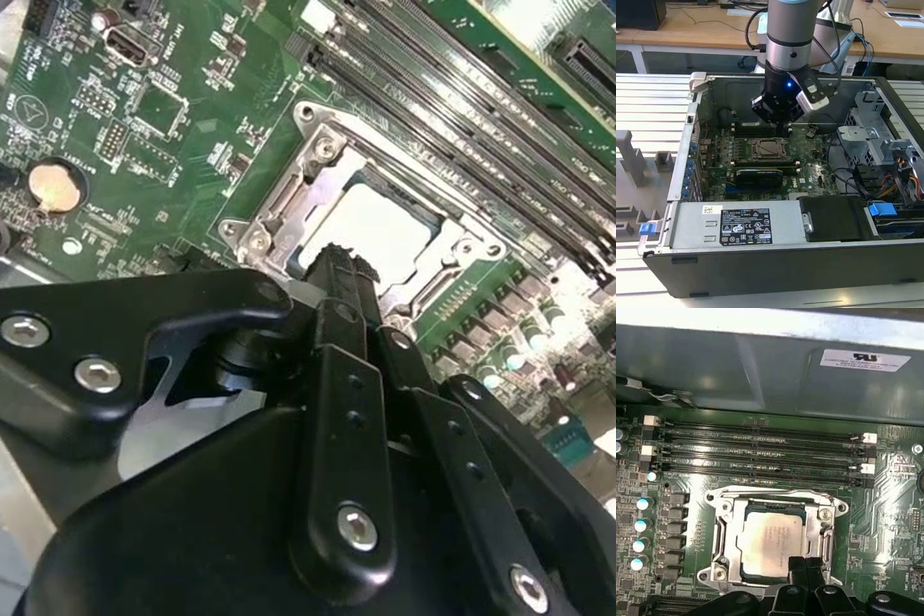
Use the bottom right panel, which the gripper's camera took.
Tell me how far into the scene the cpu at <773, 539> sits, measured from the camera. Report lengths in inches. Leave out the unit.
Answer: 8.2
Estimate the distance from the camera to the spot at pixel <818, 612>. Report lengths in inches. Leave out the unit.
Answer: 4.3
What's the range from the camera to the spot at pixel <704, 339> (inches)? Leave out the unit.
Answer: 4.3
Would you say the spot at pixel <895, 452> is behind the spot at pixel <884, 347>, depth-wise, from the camera's view? Reply YES or NO.
Answer: YES
